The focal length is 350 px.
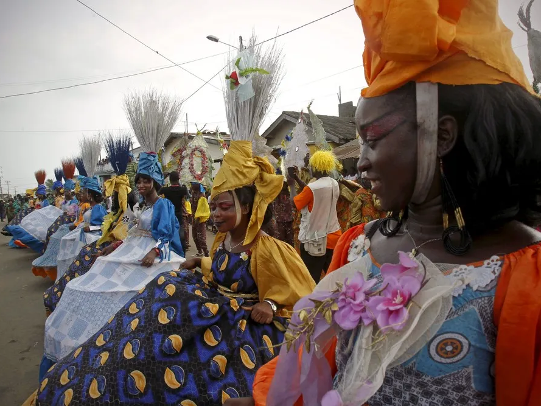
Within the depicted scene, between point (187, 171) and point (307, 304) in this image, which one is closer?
point (307, 304)

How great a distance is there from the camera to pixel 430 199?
1.03 metres

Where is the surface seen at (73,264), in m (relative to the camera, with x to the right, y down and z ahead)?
(-2.87, 0.89, 5.03)

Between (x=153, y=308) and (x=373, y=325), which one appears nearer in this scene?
(x=373, y=325)

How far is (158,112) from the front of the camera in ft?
18.9

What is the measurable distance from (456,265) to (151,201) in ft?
14.6

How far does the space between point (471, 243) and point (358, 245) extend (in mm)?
396

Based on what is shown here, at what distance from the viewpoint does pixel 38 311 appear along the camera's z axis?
19.5 feet

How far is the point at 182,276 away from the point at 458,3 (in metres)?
1.98

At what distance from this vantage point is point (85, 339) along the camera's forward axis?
3033mm

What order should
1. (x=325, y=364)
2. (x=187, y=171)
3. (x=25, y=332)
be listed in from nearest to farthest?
(x=325, y=364), (x=25, y=332), (x=187, y=171)

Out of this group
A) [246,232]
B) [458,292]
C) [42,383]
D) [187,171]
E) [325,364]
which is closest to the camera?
[458,292]

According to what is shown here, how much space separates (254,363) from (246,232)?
96 centimetres

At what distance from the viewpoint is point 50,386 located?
1.76m

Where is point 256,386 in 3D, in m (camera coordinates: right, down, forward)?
(-0.05, 0.64, 1.22)

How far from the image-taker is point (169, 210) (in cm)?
457

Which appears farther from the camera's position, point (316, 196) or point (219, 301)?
point (316, 196)

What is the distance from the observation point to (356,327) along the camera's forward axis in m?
1.00

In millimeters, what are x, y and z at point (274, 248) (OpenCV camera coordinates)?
(29, 323, 2478)

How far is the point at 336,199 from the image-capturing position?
5434 millimetres

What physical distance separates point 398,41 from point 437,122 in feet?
0.76

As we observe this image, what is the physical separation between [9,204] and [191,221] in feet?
77.5

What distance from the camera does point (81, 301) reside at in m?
3.24
